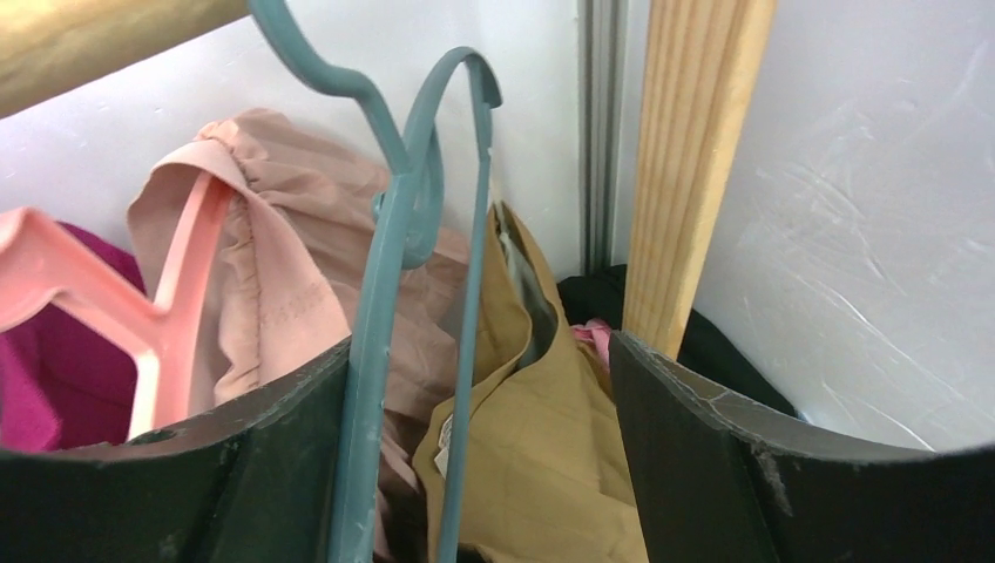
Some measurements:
Input: How far must the fingertips go to be at the tan garment @ (523, 405) (cm)? Format: JSON
Output: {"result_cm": 21.4}
